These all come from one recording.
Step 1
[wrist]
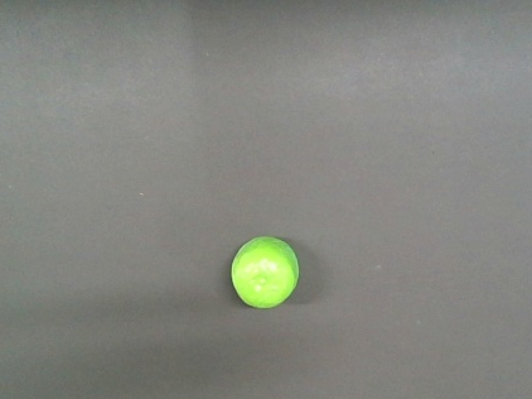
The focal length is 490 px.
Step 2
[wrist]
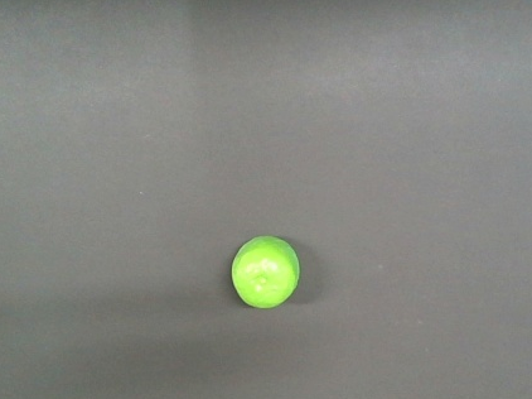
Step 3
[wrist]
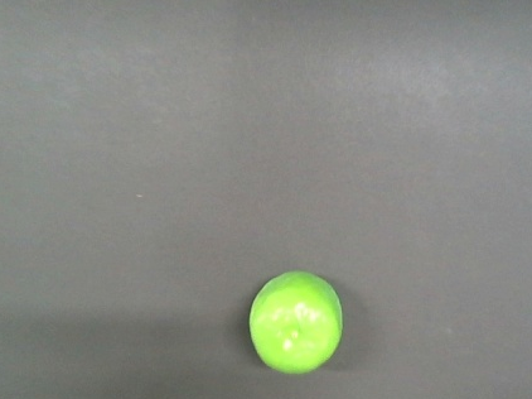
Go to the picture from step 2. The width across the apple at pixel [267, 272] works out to 7.6 centimetres.
